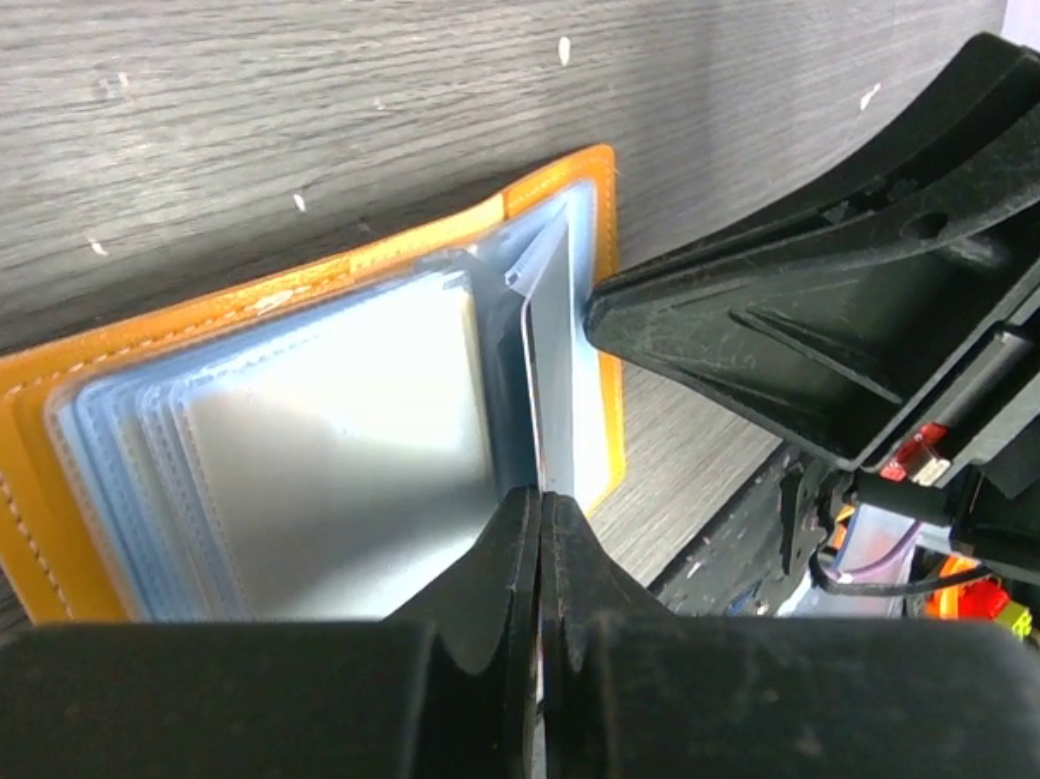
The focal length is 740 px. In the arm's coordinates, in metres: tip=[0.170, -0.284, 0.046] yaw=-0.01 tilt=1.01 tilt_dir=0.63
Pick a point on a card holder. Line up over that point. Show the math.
Card holder: pixel (244, 457)
Going straight down, the gripper lands at: (413, 461)
Gap right in the image ≈ -0.050 m
Gap up in the image ≈ 0.023 m
Image right, in the arm's axes = (cos(yaw), sin(yaw)) = (cos(-0.01), sin(-0.01)) = (1.000, -0.010)
Image up, in the arm's axes = (-sin(yaw), cos(yaw)) = (0.010, 1.000)
Move = gap right · image right + gap up · image up = -0.050 · (1.000, -0.010) + 0.023 · (0.010, 1.000) = (-0.050, 0.024) m
New position = tip + move = (0.170, -0.284) + (-0.050, 0.024) = (0.120, -0.260) m
Distance to move = √((-0.050)² + 0.024²) = 0.055 m
Lined up already (within 0.02 m)? 0.055 ≥ 0.02, so no
